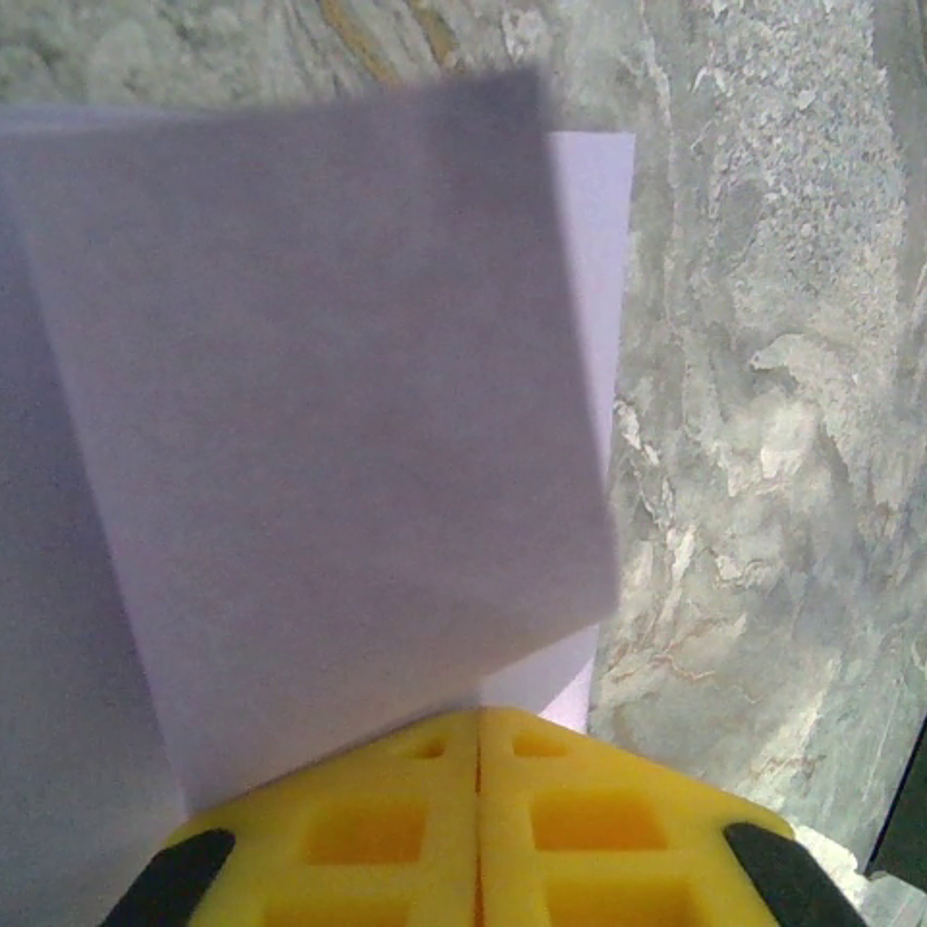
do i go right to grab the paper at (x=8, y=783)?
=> No.
